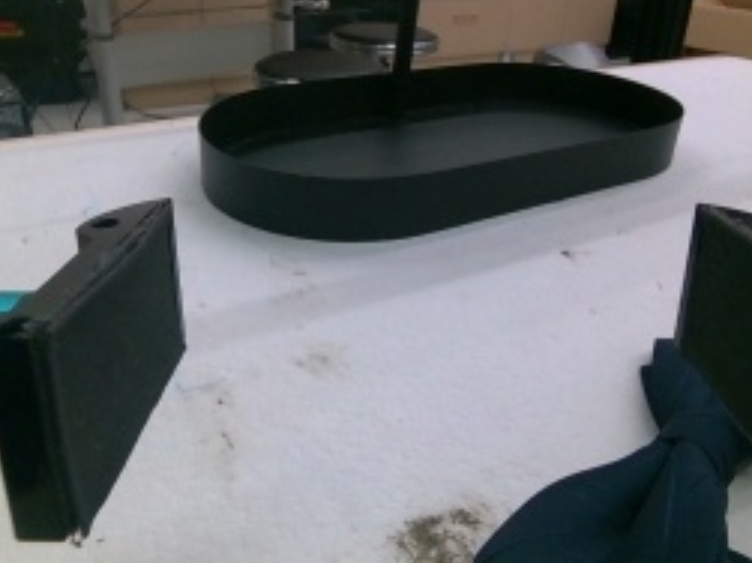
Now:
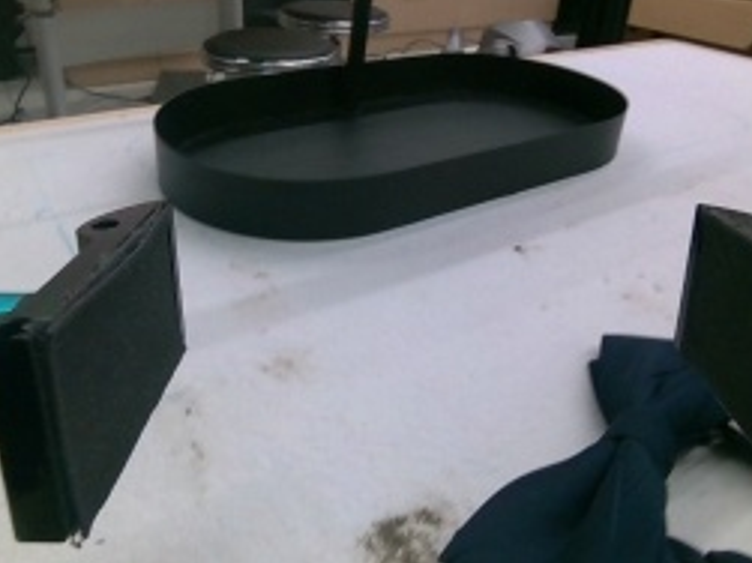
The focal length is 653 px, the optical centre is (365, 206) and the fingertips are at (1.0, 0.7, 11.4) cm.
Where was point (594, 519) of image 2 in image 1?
[646, 522]
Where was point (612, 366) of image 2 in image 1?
[664, 371]
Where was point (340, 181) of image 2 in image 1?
[383, 181]
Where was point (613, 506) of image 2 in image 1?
[666, 507]
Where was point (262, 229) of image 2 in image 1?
[302, 228]
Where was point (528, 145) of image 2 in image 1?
[577, 150]
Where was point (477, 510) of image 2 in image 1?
[517, 510]
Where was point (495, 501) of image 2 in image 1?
[537, 501]
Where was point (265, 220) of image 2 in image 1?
[305, 220]
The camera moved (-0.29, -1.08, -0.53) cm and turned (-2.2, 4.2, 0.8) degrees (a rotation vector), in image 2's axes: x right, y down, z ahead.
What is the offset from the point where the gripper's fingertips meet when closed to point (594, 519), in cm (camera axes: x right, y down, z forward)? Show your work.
Match in image 1: (646, 522)
Lens distortion: small
With the camera's turn undone = (646, 522) rotated by (2.2, -4.2, -0.8) degrees = (591, 480)
Shift in y = 480 - 519 = -39 px
Pixels from centre = 480 - 206 = 274 px
Depth = (focal length × move down - pixels from centre × move ahead) / shift = (653 × (-1.08) - 274 × (-0.53)) / (-39) = (-705.24 - (-145.22)) / (-39) = -560.02 / (-39) = 14.4 cm
Right of the camera = (x - centre x) × depth / focal length = (594 - 365) × 14.4 / 653 = 5.0 cm
Down from the camera = (y - centre y) × depth / focal length = (519 - 206) × 14.4 / 653 = 6.9 cm
Offset = (right, down, depth) - fingertips = (5.0, 6.9, 14.4) - (1.0, 0.7, 11.4) = (4.0, 6.2, 3.0) cm
Between the fingers? no
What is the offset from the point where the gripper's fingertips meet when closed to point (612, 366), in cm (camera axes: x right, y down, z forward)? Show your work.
Match in image 1: (664, 371)
Lens distortion: small
With the camera's turn undone = (664, 371) rotated by (2.2, -4.2, -0.8) degrees = (608, 336)
Shift in y = 336 - 366 = -30 px
Pixels from centre = 336 - 206 = 130 px
Depth = (focal length × move down - pixels from centre × move ahead) / shift = (653 × (-1.08) - 130 × (-0.53)) / (-30) = (-705.24 - (-68.9)) / (-30) = -636.34 / (-30) = 21.2 cm
Right of the camera = (x - centre x) × depth / focal length = (612 - 365) × 21.2 / 653 = 8.0 cm
Down from the camera = (y - centre y) × depth / focal length = (366 - 206) × 21.2 / 653 = 5.2 cm
Offset = (right, down, depth) - fingertips = (8.0, 5.2, 21.2) - (1.0, 0.7, 11.4) = (7.0, 4.5, 9.8) cm
Between the fingers? no
